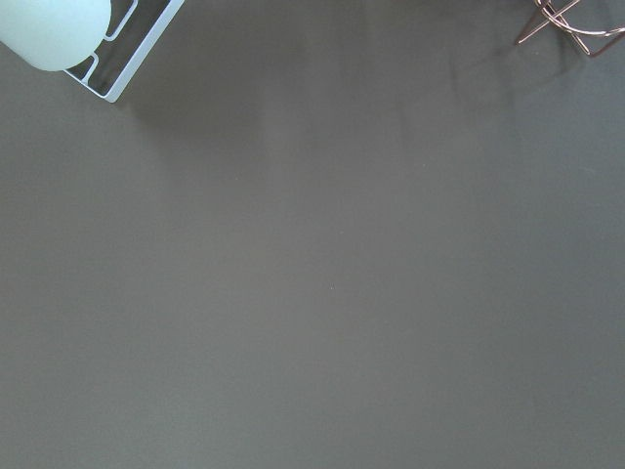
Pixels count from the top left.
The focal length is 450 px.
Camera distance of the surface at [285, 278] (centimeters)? roughly 38.1 cm
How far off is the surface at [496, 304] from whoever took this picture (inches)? roughly 14.4 in
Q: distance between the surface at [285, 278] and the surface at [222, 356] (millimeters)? roughly 86 mm
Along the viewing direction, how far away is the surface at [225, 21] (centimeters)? roughly 38.5 cm
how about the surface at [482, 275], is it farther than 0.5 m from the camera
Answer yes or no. no
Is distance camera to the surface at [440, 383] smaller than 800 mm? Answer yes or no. yes
